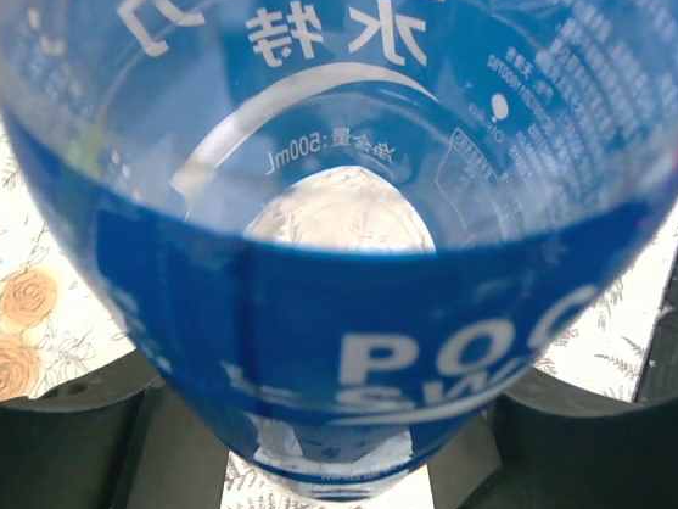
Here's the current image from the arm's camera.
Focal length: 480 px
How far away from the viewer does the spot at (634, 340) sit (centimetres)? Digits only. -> 33.5
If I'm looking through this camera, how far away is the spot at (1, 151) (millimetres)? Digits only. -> 262
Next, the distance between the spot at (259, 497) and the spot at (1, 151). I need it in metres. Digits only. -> 0.238
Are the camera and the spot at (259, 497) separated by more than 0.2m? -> Yes
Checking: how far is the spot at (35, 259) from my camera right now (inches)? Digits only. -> 9.9
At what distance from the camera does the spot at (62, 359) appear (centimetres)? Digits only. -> 24.4
